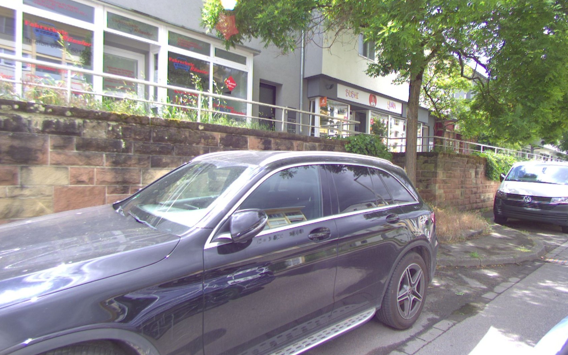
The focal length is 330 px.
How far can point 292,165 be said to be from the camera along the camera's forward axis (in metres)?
2.51

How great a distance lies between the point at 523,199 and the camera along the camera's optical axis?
9.18 meters

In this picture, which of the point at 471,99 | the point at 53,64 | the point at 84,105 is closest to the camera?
the point at 53,64

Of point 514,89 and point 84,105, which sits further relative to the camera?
point 514,89

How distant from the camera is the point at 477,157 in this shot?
36.4 ft

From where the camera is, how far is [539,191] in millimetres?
8998

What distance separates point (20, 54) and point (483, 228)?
8288mm

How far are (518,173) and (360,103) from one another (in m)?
5.96

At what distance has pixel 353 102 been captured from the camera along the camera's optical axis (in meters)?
13.1

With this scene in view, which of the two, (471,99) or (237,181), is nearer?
(237,181)

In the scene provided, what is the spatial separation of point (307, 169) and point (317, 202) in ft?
4.45

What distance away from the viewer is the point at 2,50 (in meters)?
3.31

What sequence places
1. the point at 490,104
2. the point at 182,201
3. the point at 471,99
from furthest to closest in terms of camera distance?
the point at 471,99, the point at 490,104, the point at 182,201

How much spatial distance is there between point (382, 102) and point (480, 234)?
849 centimetres

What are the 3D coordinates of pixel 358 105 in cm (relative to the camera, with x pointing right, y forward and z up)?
(308, 1363, 284)

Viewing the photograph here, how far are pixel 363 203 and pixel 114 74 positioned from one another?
323cm

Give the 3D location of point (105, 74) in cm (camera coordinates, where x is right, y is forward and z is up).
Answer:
(-211, 394, 118)

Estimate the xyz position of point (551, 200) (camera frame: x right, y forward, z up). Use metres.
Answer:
(7.09, 8.77, -0.58)

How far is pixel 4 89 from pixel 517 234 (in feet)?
30.1

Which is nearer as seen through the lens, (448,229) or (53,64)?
(53,64)

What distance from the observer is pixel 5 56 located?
11.0ft

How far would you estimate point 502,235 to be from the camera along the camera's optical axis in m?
7.13

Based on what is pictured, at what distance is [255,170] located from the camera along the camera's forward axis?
7.47 ft
